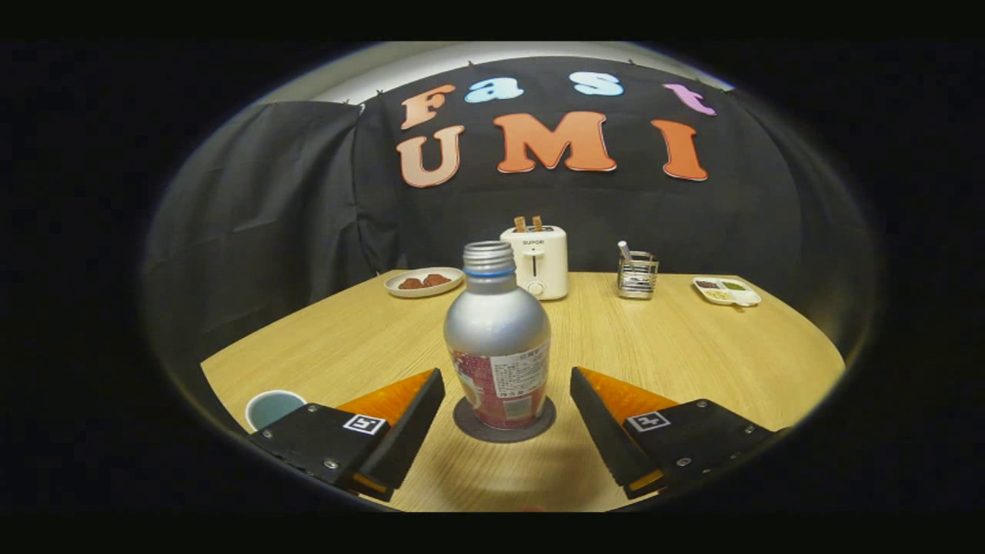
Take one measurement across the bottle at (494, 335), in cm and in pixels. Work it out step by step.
True size ≈ 6.9 cm
Edges: (444, 335), (549, 335)
Size in the image = 549 - 444 = 105 px
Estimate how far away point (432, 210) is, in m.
0.857
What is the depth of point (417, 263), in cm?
95.2
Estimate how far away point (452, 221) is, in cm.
84.1
